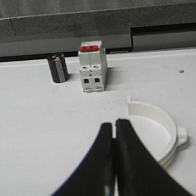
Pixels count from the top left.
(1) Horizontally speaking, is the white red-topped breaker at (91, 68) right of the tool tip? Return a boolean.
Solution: False
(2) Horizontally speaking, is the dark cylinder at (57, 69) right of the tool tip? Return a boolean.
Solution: False
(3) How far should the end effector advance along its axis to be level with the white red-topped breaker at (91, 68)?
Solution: The white red-topped breaker at (91, 68) is 0.33 metres ahead.
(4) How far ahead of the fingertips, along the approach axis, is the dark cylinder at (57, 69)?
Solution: 0.36 metres more.
